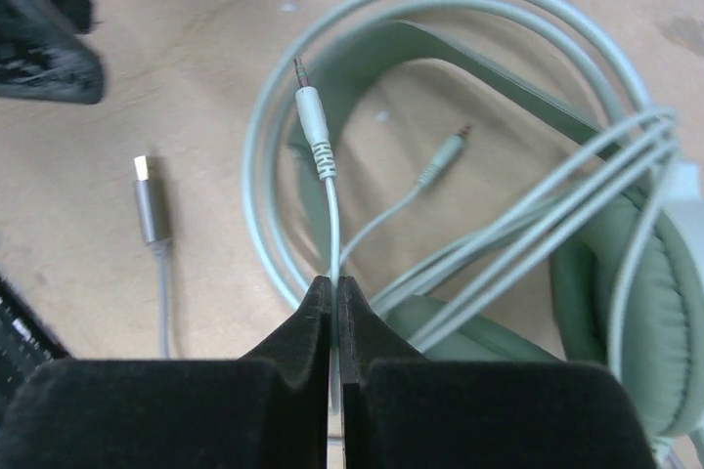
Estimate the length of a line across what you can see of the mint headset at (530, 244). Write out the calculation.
Physical span: about 13.3 cm
Opposite edges: (391, 283), (701, 198)
Span in the image = sqrt((701 - 391)^2 + (283 - 198)^2) = 321 px
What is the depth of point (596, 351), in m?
0.183
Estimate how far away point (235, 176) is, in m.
0.229
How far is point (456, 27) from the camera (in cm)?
20.8
